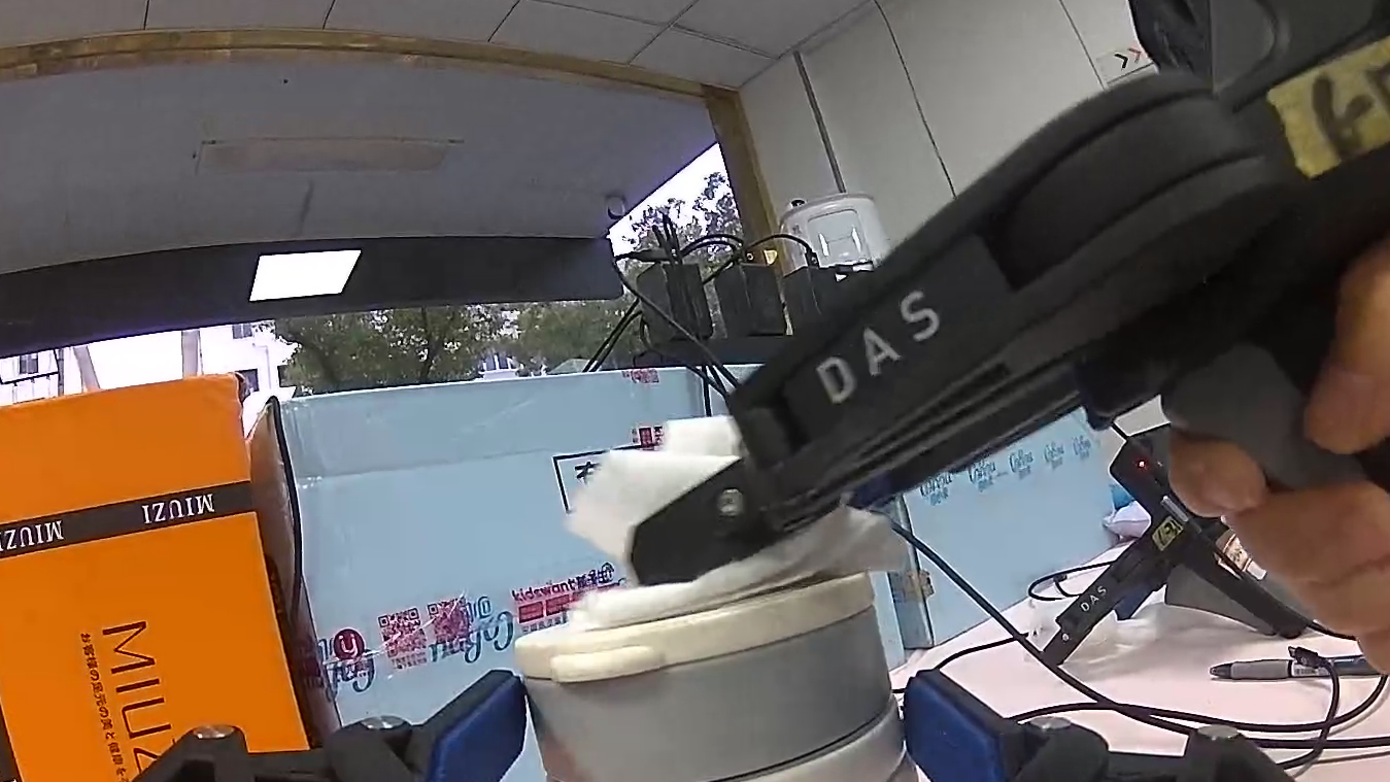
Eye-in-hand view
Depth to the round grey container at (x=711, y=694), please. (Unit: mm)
That's 129mm.
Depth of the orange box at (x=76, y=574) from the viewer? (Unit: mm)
Estimated at 263mm.
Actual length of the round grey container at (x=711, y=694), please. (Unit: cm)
Approximately 6.8cm.
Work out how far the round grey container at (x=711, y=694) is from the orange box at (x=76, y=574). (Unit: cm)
approx 31.8cm
